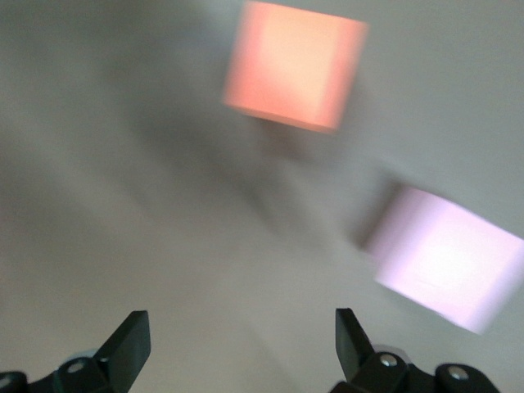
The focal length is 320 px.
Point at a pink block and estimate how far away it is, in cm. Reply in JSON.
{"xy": [440, 255], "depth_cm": 19.2}
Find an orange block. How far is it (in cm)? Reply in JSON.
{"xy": [293, 65], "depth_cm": 18.5}
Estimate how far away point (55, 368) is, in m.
0.307
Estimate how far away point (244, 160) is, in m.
0.256
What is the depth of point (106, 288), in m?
0.289
